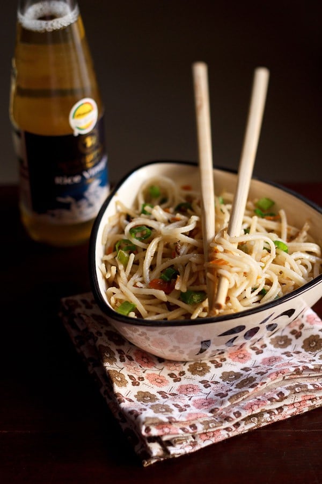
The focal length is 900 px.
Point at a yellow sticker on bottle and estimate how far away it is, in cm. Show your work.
Location: (83, 116)
Edges: (77, 135), (89, 97)
Size in pixels = sqrt((89 - 77)**2 + (135 - 97)**2) = 40 px
Real size ~ 2.8 cm
Depth = focal length * real size / size in pixels = 900 * 2.8 / 40 = 63.0 cm
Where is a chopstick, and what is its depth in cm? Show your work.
Location: (205, 163)
Edges: (200, 62), (211, 307)
Size in pixels = sqrt((211 - 200)**2 + (307 - 62)**2) = 245 px
Real size ~ 14.6 cm
Depth = focal length * real size / size in pixels = 900 * 14.6 / 245 = 53.6 cm
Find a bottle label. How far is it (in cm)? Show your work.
Location: (63, 175)
Edges: (44, 220), (102, 117)
Size in pixels = sqrt((102 - 44)**2 + (220 - 117)**2) = 118 px
Real size ~ 8.3 cm
Depth = focal length * real size / size in pixels = 900 * 8.3 / 118 = 63.3 cm
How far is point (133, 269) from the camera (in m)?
0.551
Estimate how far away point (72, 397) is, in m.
0.535
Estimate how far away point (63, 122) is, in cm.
61.5
